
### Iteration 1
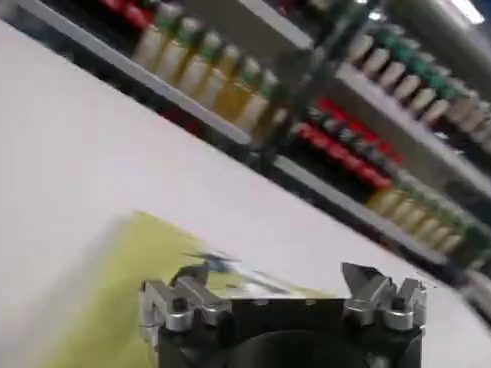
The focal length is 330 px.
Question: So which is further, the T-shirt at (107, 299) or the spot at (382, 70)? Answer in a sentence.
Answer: The more distant is the spot at (382, 70).

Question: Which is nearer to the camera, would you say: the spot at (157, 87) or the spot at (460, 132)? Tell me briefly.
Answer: The spot at (157, 87).

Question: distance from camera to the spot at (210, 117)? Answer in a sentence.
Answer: The depth is 1.051 meters.

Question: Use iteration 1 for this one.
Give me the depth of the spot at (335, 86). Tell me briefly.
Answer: Roughly 1.325 meters from the viewpoint.


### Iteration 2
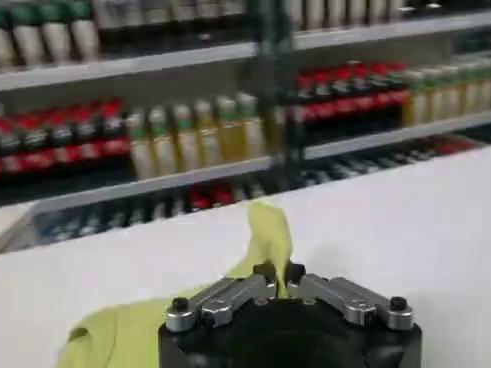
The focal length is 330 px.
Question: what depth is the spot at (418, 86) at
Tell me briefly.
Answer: Somewhere near 1.153 meters.

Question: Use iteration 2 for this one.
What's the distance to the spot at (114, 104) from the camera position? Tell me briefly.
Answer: Roughly 1.095 meters.

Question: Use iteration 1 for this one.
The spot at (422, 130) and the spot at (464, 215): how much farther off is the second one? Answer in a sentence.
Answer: Depth difference is 0.170 meters.

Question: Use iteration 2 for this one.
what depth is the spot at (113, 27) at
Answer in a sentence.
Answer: I'd estimate 0.963 meters.

